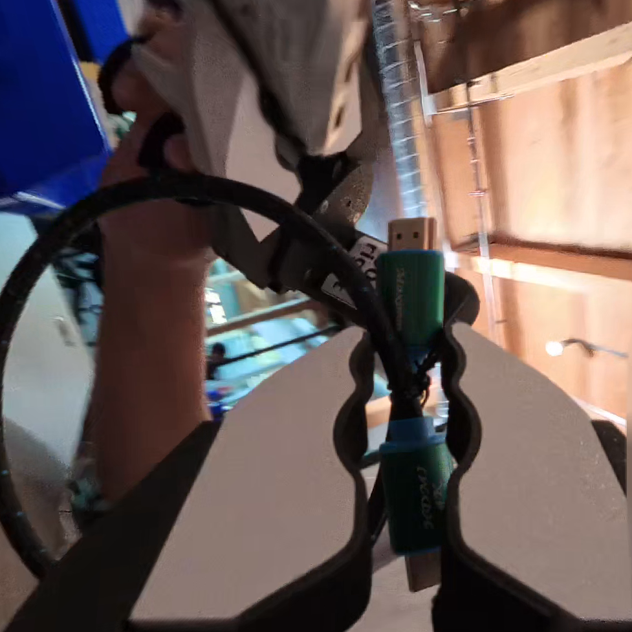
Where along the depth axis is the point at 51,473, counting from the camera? It's about 37.1 centimetres away.
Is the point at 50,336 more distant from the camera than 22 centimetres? yes
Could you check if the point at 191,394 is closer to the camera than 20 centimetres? no
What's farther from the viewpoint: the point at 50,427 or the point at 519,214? The point at 519,214 is the more distant one.
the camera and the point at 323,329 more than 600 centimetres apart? no
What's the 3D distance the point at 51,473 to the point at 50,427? It comes to 5.2 centimetres.
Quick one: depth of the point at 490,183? Approximately 430.0 centimetres.
